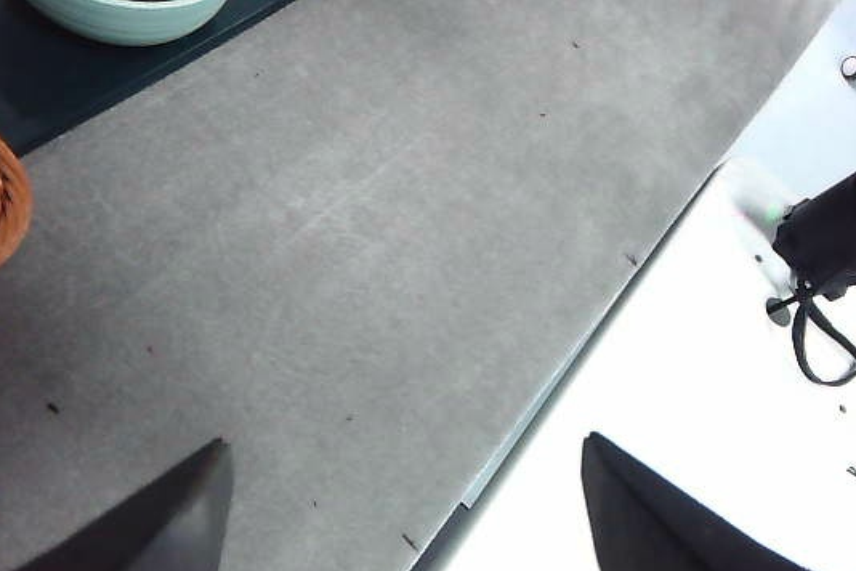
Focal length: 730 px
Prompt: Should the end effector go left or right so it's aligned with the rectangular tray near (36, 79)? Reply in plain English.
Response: Pretty sure it's left.

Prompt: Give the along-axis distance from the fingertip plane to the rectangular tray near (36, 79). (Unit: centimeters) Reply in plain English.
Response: Still 24.6 cm.

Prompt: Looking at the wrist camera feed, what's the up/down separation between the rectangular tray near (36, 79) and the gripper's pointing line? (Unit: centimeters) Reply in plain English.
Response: Roughly 4.0 cm up.

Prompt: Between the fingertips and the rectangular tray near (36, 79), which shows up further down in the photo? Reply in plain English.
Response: The fingertips are further down in the photo.

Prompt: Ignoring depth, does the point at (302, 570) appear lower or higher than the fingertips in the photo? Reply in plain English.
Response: In the photo, the point at (302, 570) appears lower than the fingertips.

